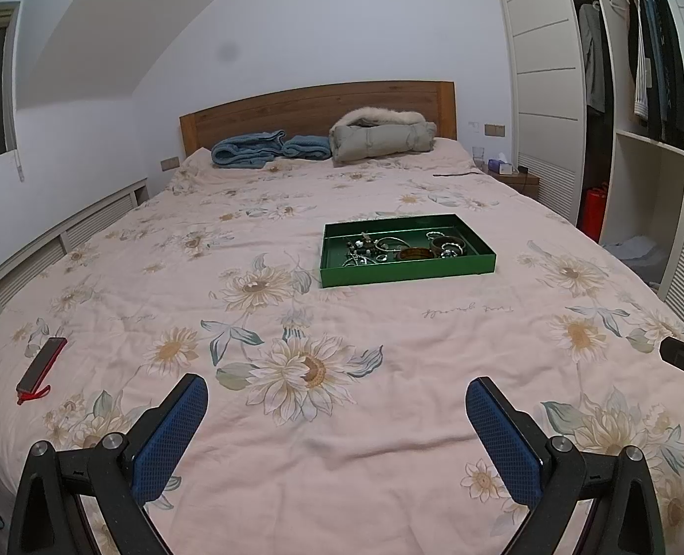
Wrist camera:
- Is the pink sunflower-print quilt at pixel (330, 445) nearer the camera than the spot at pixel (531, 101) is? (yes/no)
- Yes
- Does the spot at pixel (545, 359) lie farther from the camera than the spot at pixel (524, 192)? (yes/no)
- No
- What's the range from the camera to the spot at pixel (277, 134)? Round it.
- 155 centimetres
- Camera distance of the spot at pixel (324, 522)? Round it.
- 19 centimetres
